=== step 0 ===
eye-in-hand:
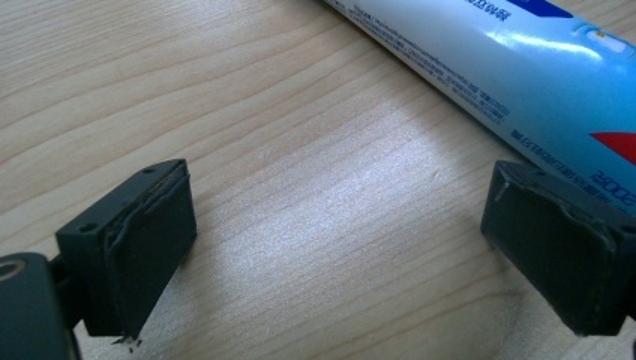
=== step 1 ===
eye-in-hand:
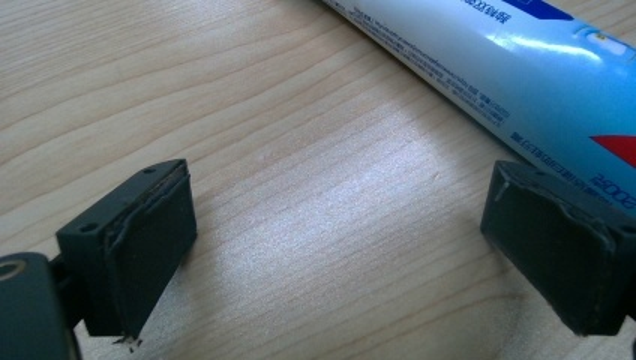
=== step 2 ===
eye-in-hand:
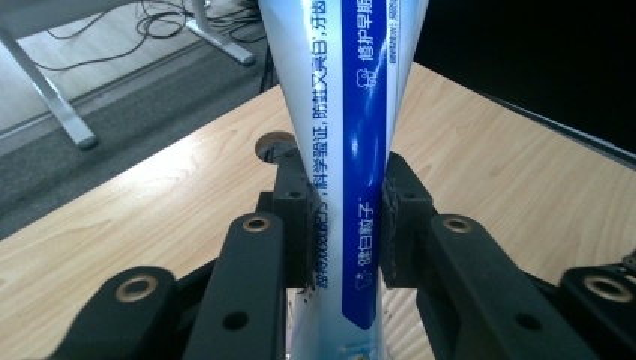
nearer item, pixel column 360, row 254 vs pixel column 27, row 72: pixel column 360, row 254
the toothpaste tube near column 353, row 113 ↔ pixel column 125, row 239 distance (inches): 11.1
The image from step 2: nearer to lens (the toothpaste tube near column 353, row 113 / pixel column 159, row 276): pixel column 159, row 276
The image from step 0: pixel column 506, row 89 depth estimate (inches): 4.0
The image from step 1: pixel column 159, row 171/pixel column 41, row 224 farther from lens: pixel column 41, row 224
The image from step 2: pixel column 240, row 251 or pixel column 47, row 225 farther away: pixel column 47, row 225
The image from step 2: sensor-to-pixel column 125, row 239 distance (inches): 11.3
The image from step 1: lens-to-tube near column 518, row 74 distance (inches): 3.9
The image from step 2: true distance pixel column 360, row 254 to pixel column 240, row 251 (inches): 1.4
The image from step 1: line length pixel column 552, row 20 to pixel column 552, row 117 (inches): 1.2
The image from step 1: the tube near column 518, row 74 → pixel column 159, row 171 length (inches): 4.2
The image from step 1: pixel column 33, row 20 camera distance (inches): 5.4
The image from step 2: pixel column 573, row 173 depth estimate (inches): 13.6
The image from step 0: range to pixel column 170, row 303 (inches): 3.8
